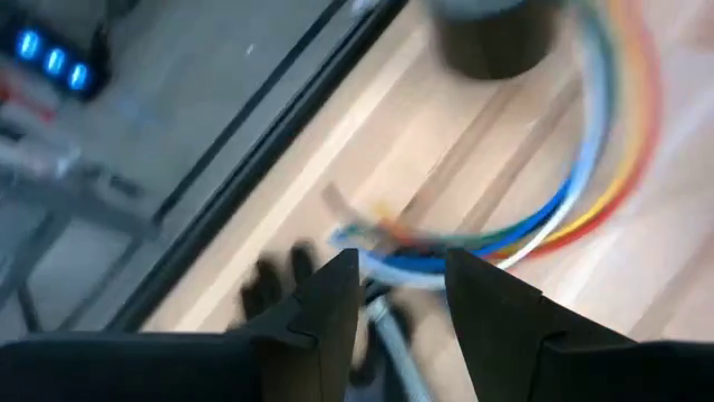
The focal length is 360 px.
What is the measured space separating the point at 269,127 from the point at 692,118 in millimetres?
336

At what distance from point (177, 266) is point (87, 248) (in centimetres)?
174.8

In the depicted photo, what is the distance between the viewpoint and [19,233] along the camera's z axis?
3.349 feet

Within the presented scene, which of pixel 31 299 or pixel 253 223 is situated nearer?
pixel 253 223

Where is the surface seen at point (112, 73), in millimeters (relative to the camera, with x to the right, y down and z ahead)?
(-1562, -827, 2248)

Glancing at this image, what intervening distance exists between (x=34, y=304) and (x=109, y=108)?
3.643 feet

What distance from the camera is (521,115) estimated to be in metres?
0.29

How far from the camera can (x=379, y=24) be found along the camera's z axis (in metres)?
0.37

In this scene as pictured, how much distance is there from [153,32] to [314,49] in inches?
51.73

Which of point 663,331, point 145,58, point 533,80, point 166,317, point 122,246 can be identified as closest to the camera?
point 663,331

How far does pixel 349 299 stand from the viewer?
0.292 ft

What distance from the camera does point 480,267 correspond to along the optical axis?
0.09 m

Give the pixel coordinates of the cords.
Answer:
(558,207)

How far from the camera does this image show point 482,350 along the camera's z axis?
7.9cm

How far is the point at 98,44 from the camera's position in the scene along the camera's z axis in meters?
2.43

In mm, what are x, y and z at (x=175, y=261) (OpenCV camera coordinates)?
(-178, 55, 346)

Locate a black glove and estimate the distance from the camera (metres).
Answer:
[273, 283], 0.294 metres

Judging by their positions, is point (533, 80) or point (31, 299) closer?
point (533, 80)

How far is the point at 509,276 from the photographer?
8.3 centimetres
